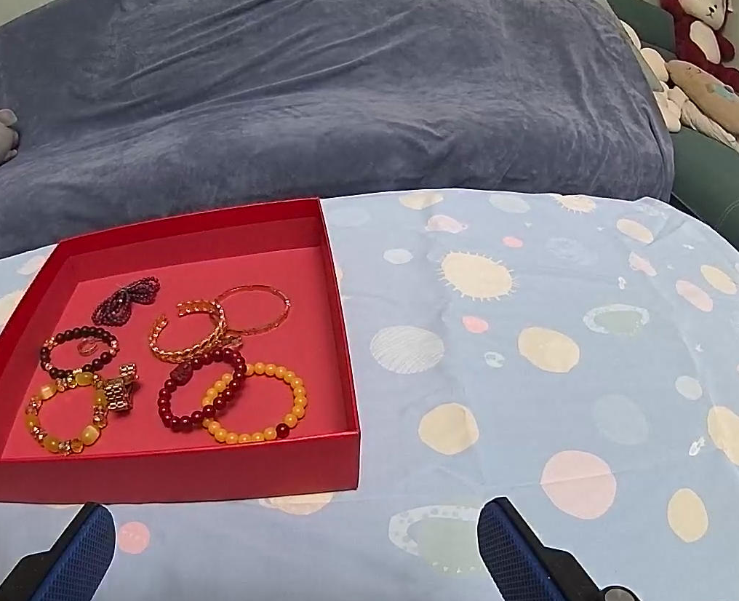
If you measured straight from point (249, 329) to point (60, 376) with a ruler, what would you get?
About 14.6 centimetres.
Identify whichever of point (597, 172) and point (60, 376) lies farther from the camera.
Point (597, 172).
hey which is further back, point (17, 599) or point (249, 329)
Point (249, 329).
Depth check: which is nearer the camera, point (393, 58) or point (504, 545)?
Point (504, 545).
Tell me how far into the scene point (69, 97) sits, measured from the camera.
About 104.1 centimetres.
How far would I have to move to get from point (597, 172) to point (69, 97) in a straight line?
About 143.6 centimetres.
